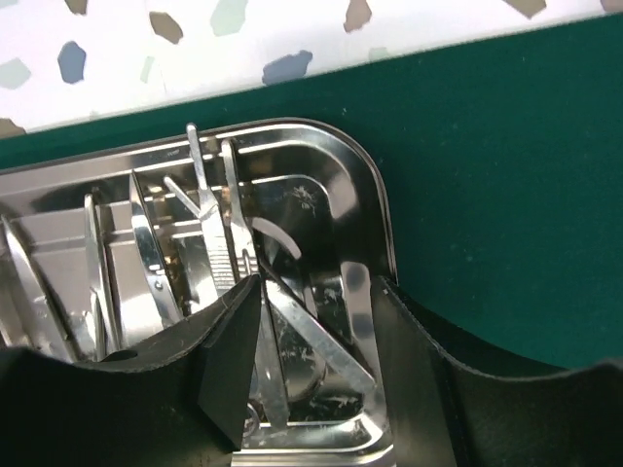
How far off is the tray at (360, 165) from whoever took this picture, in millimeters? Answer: 139
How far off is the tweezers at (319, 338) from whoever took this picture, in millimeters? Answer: 166
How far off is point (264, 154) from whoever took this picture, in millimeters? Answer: 145
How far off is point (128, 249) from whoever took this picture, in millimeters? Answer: 169
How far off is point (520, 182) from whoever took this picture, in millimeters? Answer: 134
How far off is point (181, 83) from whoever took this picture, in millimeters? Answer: 145
